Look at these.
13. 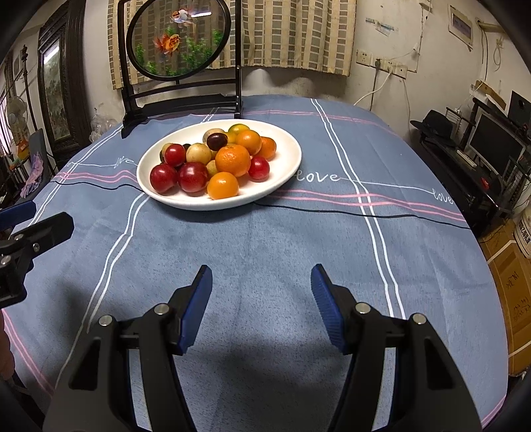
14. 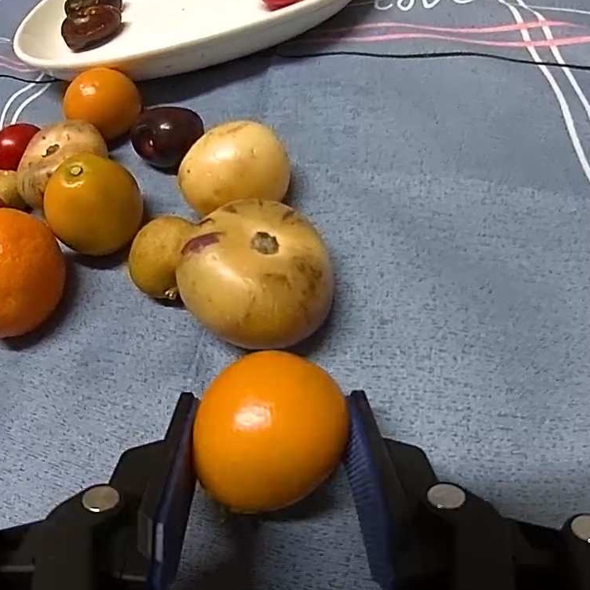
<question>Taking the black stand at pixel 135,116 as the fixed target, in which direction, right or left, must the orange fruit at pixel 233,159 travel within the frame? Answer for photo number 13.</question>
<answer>left</answer>
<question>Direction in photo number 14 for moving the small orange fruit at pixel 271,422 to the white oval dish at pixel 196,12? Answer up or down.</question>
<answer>up</answer>
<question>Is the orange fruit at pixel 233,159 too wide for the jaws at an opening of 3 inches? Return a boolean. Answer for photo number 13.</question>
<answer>False</answer>
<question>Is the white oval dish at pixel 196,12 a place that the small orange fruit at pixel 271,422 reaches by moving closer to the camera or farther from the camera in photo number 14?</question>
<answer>farther</answer>
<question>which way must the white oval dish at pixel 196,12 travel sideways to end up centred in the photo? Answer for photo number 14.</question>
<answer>right</answer>
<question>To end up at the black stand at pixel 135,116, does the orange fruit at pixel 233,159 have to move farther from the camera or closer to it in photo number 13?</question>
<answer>farther</answer>
